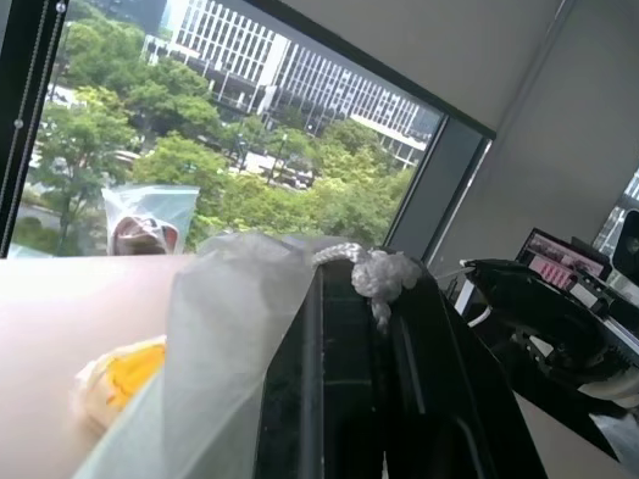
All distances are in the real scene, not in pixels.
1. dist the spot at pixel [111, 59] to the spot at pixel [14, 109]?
Around 0.287 metres, point to point.
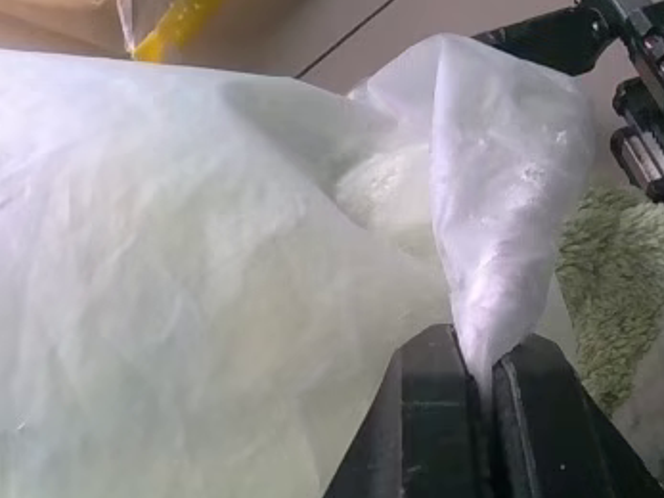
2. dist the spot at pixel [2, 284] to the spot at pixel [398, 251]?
Around 0.056 metres, point to point.
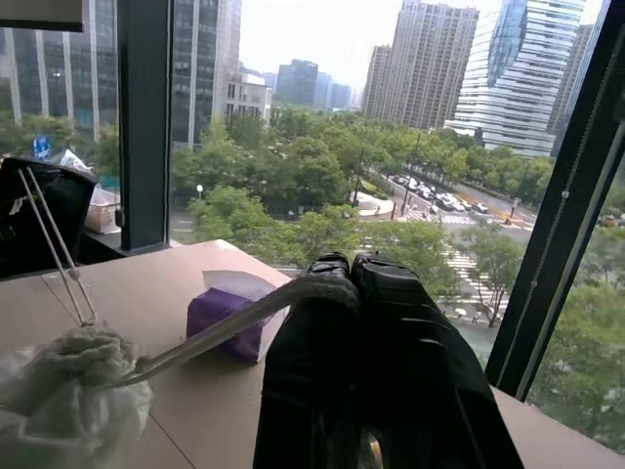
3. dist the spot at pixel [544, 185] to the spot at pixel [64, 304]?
Around 0.949 metres, point to point.
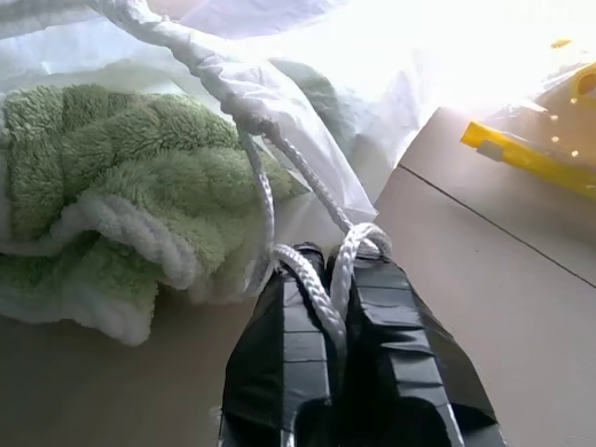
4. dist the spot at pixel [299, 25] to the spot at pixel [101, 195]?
Around 0.166 metres, point to point.
